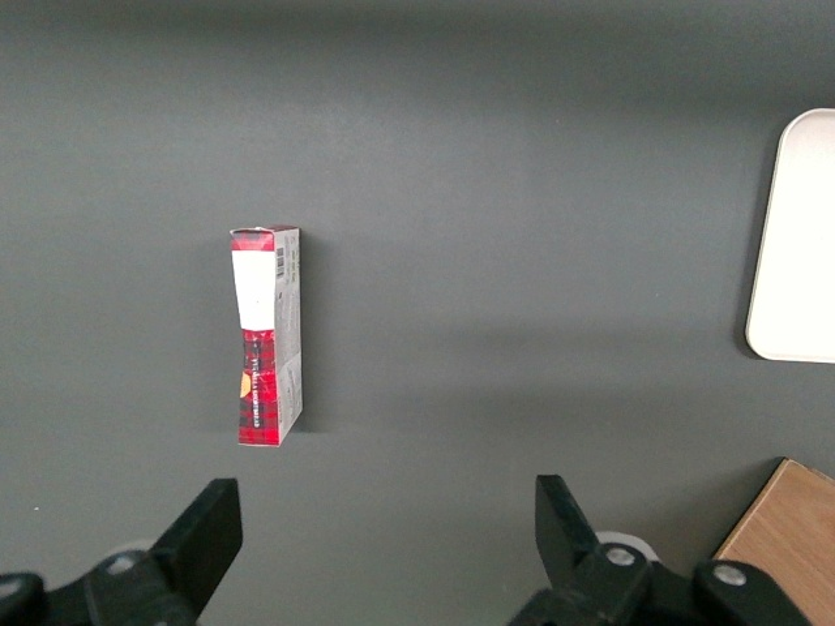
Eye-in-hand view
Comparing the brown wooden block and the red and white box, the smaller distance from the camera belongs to the red and white box.
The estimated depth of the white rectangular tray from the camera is fifty-five centimetres.
